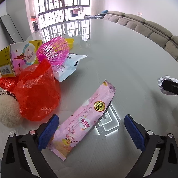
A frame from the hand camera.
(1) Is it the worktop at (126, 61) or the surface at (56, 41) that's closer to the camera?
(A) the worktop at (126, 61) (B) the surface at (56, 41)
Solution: B
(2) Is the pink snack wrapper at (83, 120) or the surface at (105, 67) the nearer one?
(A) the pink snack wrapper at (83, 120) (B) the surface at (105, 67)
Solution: A
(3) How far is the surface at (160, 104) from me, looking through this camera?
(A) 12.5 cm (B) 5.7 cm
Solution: A
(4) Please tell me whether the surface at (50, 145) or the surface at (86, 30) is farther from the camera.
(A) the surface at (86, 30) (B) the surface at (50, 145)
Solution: A
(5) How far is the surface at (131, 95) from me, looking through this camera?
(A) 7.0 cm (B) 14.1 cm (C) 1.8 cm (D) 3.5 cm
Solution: B
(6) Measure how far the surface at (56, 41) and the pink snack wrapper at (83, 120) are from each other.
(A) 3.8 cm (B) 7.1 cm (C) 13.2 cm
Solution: C
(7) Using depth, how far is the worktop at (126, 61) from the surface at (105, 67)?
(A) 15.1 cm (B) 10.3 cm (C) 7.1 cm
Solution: C
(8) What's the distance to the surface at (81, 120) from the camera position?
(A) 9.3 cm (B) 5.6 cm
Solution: A
